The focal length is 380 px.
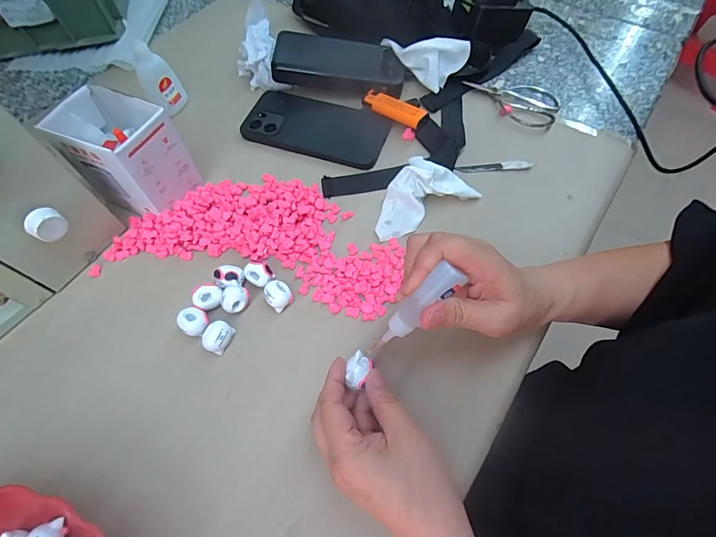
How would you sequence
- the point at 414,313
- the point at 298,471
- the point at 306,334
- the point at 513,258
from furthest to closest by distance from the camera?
the point at 513,258 → the point at 306,334 → the point at 298,471 → the point at 414,313

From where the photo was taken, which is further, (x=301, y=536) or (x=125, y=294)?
(x=125, y=294)

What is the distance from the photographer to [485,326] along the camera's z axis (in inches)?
10.09

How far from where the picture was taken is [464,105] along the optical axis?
0.473 meters

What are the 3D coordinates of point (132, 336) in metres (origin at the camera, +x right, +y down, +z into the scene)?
(-0.203, 0.061, 0.345)

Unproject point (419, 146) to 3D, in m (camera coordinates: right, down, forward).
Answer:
(0.069, -0.139, 0.434)

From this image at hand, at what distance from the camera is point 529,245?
14.79 inches

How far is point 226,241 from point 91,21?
0.408 m

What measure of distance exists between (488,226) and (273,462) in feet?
0.949

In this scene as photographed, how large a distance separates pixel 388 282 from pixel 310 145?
0.620 ft

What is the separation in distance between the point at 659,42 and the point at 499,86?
24.1cm

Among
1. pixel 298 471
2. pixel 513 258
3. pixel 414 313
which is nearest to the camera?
pixel 414 313

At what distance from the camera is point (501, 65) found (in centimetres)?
49.9

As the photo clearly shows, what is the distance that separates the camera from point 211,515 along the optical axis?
0.905ft

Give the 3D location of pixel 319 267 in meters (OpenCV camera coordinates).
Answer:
(-0.036, -0.001, 0.362)

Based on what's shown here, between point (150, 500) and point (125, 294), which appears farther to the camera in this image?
point (125, 294)

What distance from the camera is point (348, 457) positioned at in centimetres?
23.6

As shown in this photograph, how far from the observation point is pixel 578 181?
40.5 centimetres

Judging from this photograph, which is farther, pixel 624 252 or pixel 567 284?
pixel 624 252

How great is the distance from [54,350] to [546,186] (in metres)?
0.497

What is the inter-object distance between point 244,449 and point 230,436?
1.5 centimetres

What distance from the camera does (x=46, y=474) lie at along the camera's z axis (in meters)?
0.288

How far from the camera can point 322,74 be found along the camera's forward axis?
450 millimetres
